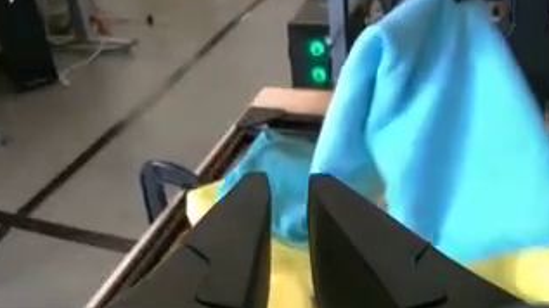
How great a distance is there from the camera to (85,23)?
12.790 feet

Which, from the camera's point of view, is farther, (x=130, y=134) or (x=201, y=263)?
(x=130, y=134)

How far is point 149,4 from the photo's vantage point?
462.7cm

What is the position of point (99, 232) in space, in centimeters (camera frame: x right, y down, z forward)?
(-65.5, 29.2, 208.8)

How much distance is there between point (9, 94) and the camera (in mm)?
3306

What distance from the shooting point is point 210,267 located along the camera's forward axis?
0.069 meters

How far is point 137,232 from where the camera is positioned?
6.776ft

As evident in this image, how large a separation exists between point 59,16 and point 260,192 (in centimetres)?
442.1

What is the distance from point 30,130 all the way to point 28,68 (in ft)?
2.122

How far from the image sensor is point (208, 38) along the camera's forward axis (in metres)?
3.767

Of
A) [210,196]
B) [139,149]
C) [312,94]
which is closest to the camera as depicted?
[210,196]

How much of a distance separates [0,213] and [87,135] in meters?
0.623

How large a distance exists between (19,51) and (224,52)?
1.246 meters

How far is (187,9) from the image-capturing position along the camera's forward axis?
4.346m

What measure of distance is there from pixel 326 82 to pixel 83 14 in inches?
91.23

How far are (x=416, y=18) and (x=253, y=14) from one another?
3.874 m

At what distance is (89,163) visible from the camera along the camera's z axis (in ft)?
8.304

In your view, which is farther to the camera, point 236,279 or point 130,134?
point 130,134

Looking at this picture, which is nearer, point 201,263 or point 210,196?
point 201,263

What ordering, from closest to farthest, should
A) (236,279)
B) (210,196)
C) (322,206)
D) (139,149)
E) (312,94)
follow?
(236,279) < (322,206) < (210,196) < (312,94) < (139,149)

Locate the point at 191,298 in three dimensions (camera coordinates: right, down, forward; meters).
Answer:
(-0.009, 0.016, 0.062)

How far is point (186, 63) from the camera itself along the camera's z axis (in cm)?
344.7

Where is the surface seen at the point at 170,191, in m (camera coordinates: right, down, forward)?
(-0.142, 0.049, 0.762)
